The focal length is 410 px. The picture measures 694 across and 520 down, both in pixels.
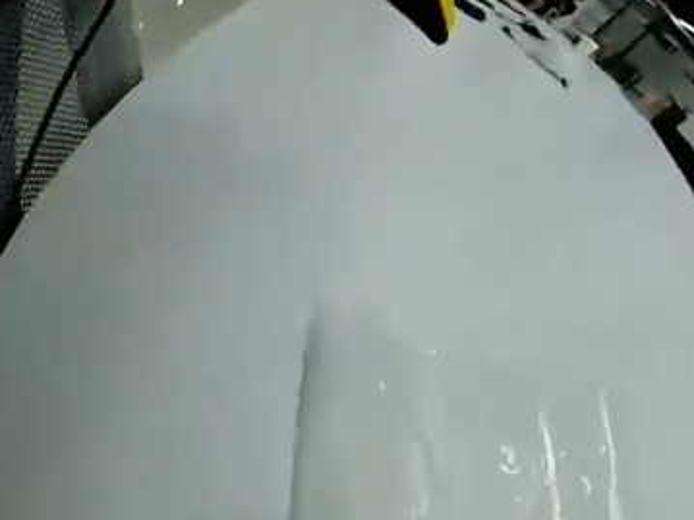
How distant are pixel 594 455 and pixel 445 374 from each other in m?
0.121

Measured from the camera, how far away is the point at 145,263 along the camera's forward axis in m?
0.166

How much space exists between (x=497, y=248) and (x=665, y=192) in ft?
2.393

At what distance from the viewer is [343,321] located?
18.9 centimetres

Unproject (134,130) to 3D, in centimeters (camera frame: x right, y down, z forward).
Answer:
(-12.4, -7.7, 20.3)

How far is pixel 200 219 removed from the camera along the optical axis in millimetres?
189

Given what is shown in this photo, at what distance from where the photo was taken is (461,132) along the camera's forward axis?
0.345m

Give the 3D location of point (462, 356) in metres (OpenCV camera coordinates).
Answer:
(0.061, 0.051, 0.204)

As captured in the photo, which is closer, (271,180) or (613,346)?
(271,180)

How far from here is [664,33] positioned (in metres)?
3.538

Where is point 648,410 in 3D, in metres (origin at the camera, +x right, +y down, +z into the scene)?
(0.240, 0.117, 0.247)

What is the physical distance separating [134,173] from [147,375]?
10.5cm

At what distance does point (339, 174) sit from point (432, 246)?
71 millimetres

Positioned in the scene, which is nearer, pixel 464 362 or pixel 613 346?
pixel 464 362

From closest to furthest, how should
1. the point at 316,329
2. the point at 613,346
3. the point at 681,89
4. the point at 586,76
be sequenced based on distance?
the point at 316,329, the point at 613,346, the point at 586,76, the point at 681,89

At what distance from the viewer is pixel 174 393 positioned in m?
0.142

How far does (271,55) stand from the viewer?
294 millimetres

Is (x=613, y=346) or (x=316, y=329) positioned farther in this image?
(x=613, y=346)

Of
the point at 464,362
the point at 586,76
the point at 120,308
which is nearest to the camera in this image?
the point at 120,308

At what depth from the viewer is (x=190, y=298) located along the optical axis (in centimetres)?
16.6

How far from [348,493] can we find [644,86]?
19.192 feet

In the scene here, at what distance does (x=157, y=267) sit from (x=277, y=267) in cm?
5.7

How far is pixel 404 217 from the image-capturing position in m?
0.248
